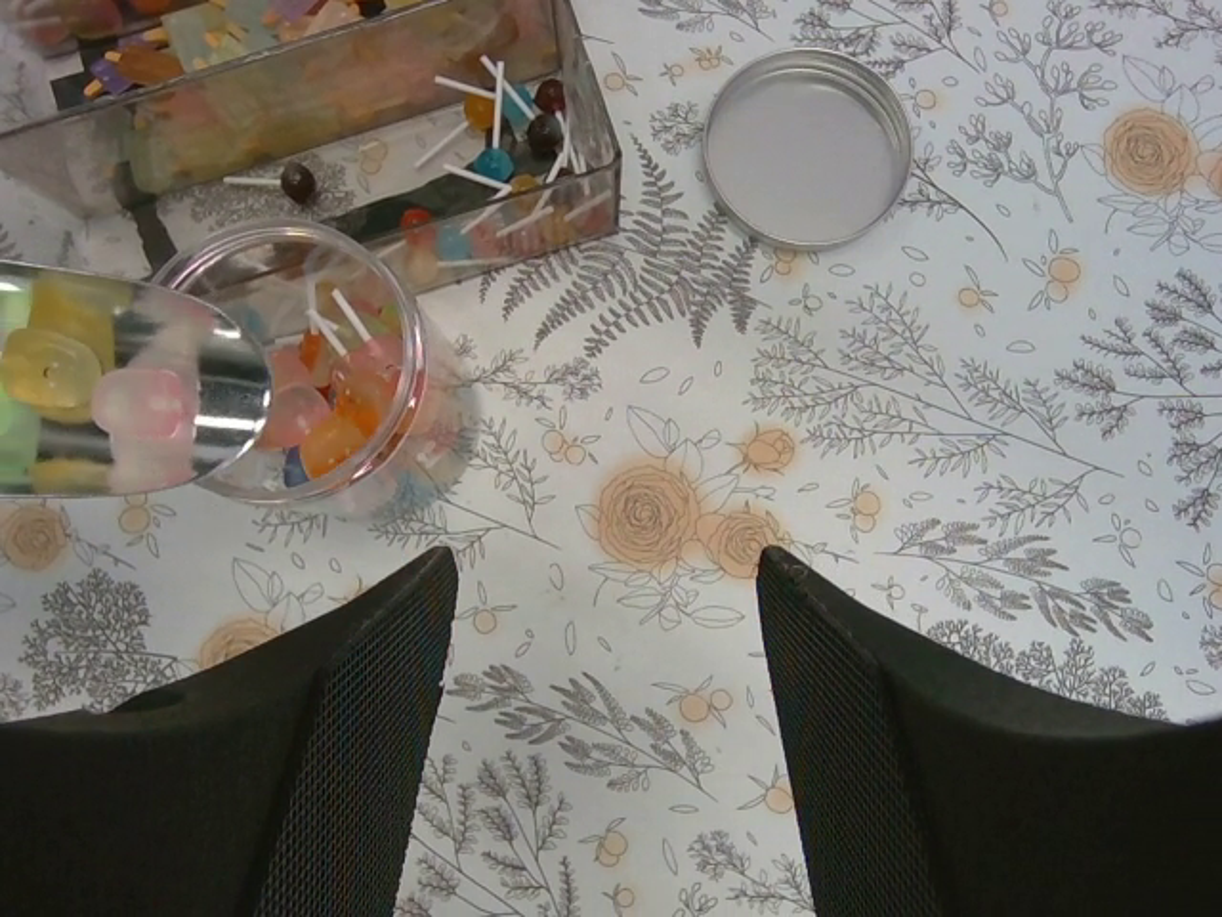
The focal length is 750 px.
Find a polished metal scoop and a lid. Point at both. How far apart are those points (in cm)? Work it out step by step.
Polished metal scoop: pixel (134, 390), depth ≈ 19.2 cm
Lid: pixel (808, 138), depth ≈ 31.9 cm
Gap across the image ≈ 24.0 cm
Depth gap = 31.9 - 19.2 = 12.7 cm
Distance = √(gap across the image² + depth gap²) = √(24.0² + 12.7²) = 27.2 cm
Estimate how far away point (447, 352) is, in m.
0.276
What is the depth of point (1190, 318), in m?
0.308
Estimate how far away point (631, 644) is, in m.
0.297
